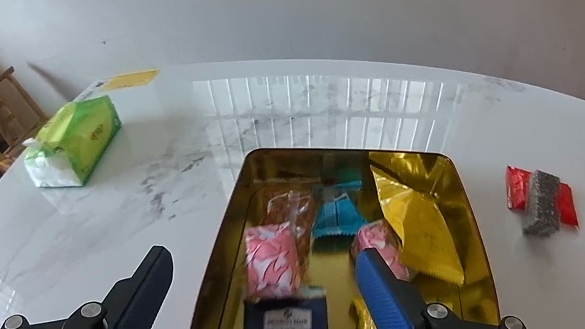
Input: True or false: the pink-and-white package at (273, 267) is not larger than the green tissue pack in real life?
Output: True.
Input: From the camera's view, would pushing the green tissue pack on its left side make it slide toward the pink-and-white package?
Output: Yes.
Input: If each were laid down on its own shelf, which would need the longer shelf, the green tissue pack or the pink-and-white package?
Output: The green tissue pack.
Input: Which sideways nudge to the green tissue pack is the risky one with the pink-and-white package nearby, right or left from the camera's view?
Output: Right.
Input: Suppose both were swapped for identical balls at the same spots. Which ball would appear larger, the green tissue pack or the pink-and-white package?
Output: The pink-and-white package.
